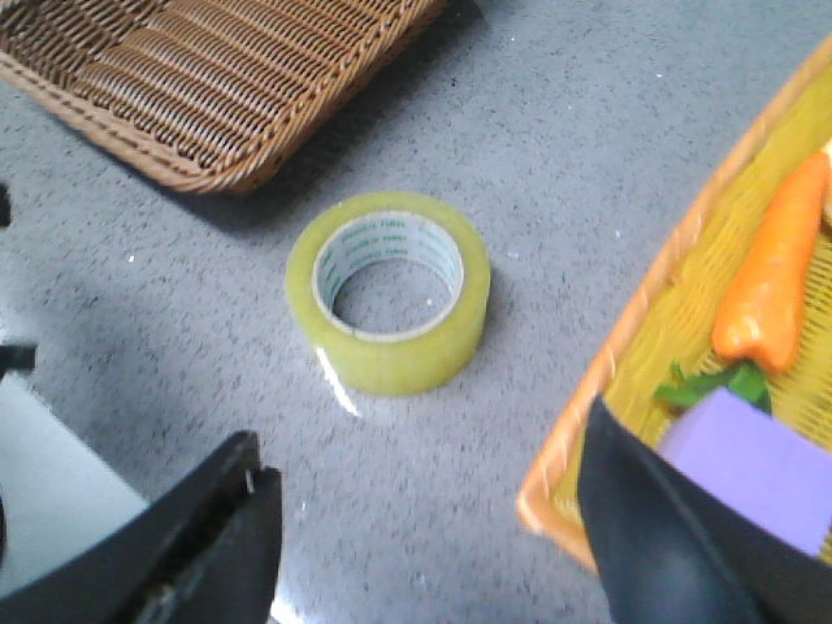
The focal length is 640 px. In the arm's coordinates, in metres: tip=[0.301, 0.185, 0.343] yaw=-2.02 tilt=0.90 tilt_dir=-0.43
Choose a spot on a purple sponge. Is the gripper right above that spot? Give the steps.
Purple sponge: at (729, 447)
Where the gripper would land: (442, 607)
Gap right in the image ≈ 0.121 m
Gap up in the image ≈ 0.051 m
Image right, in the arm's axes = (cos(yaw), sin(yaw)) = (cos(-2.02), sin(-2.02)) = (-0.434, -0.901)
Image up, in the arm's axes = (-sin(yaw), cos(yaw)) = (0.901, -0.434)
Move = gap right * image right + gap up * image up = 0.121 * (-0.434, -0.901) + 0.051 * (0.901, -0.434) = (-0.007, -0.131) m
Goal = tip + move = (0.301, 0.185) + (-0.007, -0.131) = (0.294, 0.054) m
Distance to move = sqrt((-0.007)^2 + (-0.131)^2) = 0.131 m
Lined up (within 0.02 m)? 0.131 >= 0.02, so no
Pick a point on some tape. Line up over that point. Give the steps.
Tape: at (371, 228)
Where the gripper would land: (442, 607)
Gap right in the image ≈ -0.033 m
Gap up in the image ≈ 0.194 m
Image right, in the arm's axes = (cos(yaw), sin(yaw)) = (cos(-2.02), sin(-2.02)) = (-0.434, -0.901)
Image up, in the arm's axes = (-sin(yaw), cos(yaw)) = (0.901, -0.434)
Move = gap right * image right + gap up * image up = -0.033 * (-0.434, -0.901) + 0.194 * (0.901, -0.434) = (0.189, -0.054) m
Goal = tip + move = (0.301, 0.185) + (0.189, -0.054) = (0.490, 0.131) m
Distance to move = sqrt(0.189^2 + (-0.054)^2) = 0.197 m
Lined up to begin with (within 0.02 m)? 0.197 >= 0.02, so no
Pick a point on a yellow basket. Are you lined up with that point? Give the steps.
Yellow basket: at (663, 328)
Where the gripper would land: (442, 607)
Gap right in the image ≈ 0.116 m
Gap up in the image ≈ 0.119 m
Image right, in the arm's axes = (cos(yaw), sin(yaw)) = (cos(-2.02), sin(-2.02)) = (-0.434, -0.901)
Image up, in the arm's axes = (-sin(yaw), cos(yaw)) = (0.901, -0.434)
Move = gap right * image right + gap up * image up = 0.116 * (-0.434, -0.901) + 0.119 * (0.901, -0.434) = (0.057, -0.156) m
Goal = tip + move = (0.301, 0.185) + (0.057, -0.156) = (0.358, 0.029) m
Distance to move = sqrt(0.057^2 + (-0.156)^2) = 0.166 m
Lined up (within 0.02 m)? 0.166 >= 0.02, so no
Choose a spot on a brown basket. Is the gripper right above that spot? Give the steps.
Brown basket: at (200, 91)
Where the gripper would land: (442, 607)
Gap right in the image ≈ -0.158 m
Gap up in the image ≈ 0.330 m
Image right, in the arm's axes = (cos(yaw), sin(yaw)) = (cos(-2.02), sin(-2.02)) = (-0.434, -0.901)
Image up, in the arm's axes = (-sin(yaw), cos(yaw)) = (0.901, -0.434)
Move = gap right * image right + gap up * image up = -0.158 * (-0.434, -0.901) + 0.330 * (0.901, -0.434) = (0.366, -0.001) m
Goal = tip + move = (0.301, 0.185) + (0.366, -0.001) = (0.667, 0.184) m
Distance to move = sqrt(0.366^2 + (-0.001)^2) = 0.366 m
Lined up (within 0.02 m)? 0.366 >= 0.02, so no
